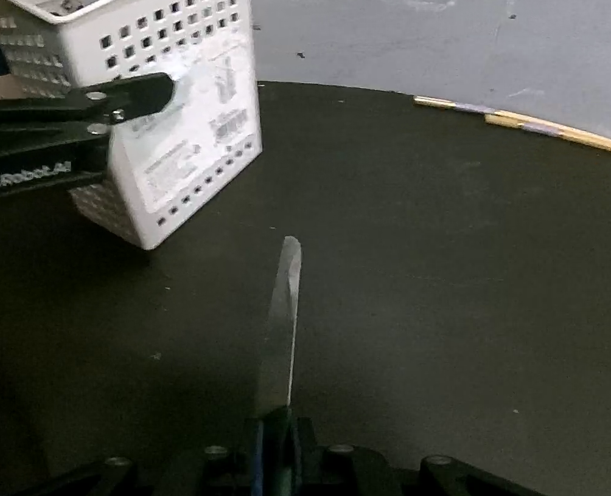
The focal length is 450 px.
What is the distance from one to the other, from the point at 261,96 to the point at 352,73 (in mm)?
73

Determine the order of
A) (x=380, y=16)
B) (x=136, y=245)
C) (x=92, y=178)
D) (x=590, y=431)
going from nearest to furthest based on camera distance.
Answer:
(x=92, y=178) < (x=590, y=431) < (x=136, y=245) < (x=380, y=16)

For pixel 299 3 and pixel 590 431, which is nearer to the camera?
pixel 590 431

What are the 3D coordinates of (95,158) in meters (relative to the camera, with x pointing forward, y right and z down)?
(0.143, -0.070, -0.032)

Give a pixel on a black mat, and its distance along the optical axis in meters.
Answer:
(452, 264), 0.242 meters

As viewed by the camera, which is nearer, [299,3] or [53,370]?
[53,370]

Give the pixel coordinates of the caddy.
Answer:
(172,100)

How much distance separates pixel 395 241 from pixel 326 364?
0.275 ft

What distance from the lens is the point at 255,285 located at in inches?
9.21

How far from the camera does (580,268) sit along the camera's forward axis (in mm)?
242

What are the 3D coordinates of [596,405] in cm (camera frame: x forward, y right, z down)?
(18.8, 14.7, 7.2)

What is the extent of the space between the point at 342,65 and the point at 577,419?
0.29 meters

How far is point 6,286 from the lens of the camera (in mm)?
238

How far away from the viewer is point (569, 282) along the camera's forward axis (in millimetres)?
235

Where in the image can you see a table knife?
(283, 319)

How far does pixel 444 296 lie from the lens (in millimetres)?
229

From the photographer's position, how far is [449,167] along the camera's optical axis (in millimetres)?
293

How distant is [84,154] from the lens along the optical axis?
0.458 feet

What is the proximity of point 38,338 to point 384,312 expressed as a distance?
0.18 m

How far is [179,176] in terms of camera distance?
239mm
